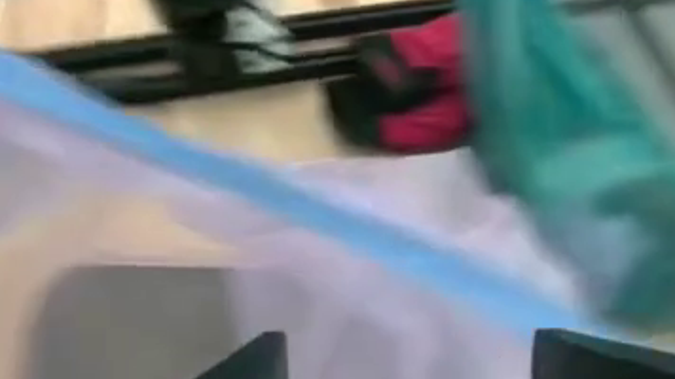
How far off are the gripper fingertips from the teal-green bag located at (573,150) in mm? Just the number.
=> 415
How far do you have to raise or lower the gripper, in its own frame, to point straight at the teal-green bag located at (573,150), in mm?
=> down by 41
